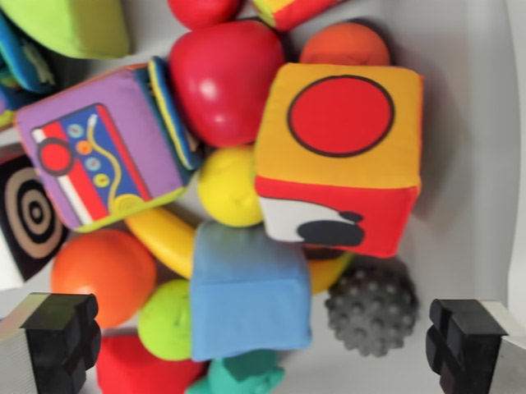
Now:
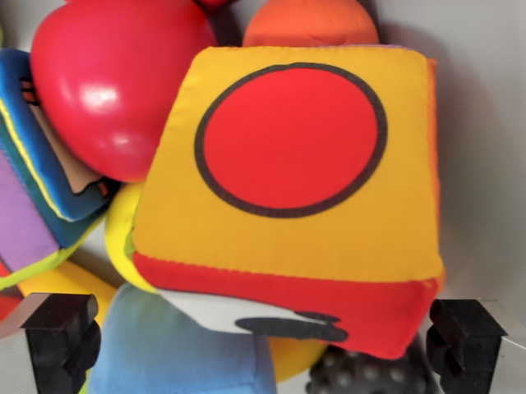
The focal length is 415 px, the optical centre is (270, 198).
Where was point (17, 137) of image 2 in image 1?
[167, 113]
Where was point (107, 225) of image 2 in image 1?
[201, 177]
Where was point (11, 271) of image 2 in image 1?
[151, 197]
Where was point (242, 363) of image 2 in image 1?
[292, 266]
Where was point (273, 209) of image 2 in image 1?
[332, 153]
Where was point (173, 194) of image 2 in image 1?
[276, 145]
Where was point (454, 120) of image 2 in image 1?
[435, 112]
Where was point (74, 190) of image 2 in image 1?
[191, 150]
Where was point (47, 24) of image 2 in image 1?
[185, 43]
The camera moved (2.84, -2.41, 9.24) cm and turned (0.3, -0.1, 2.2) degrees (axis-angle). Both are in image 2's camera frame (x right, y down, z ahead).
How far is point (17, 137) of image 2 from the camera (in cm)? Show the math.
In image 1: (167, 113)
Lens distortion: small
Without the rotation = (167, 113) rotated by (-0.3, 0.1, -2.2) degrees = (165, 119)
Disparity in x = 165 − 17 = 148 px
Pixels from centre = 165 − 270 = -105 px
Depth = (focal length × move right − pixels from centre × move ahead) / disparity = (415 × 2.84 − (-105) × 9.24) / 148 = (1178.6 − (-970.2)) / 148 = 2148.8 / 148 = 14.5 cm
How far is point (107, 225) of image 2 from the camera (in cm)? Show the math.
In image 1: (201, 177)
Lens distortion: small
Without the rotation = (201, 177) rotated by (-0.3, 0.1, -2.2) degrees = (201, 182)
Disparity in x = 201 − 107 = 94 px
Pixels from centre = 201 − 270 = -69 px
Depth = (focal length × move right − pixels from centre × move ahead) / disparity = (415 × 2.84 − (-69) × 9.24) / 94 = (1178.6 − (-637.56)) / 94 = 1816.16 / 94 = 19.3 cm
